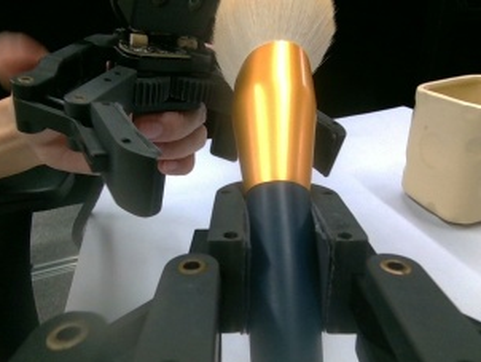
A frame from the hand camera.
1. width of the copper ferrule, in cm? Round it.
2
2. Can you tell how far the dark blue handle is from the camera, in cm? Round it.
8
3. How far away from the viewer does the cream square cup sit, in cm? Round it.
26
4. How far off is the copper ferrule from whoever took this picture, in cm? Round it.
9
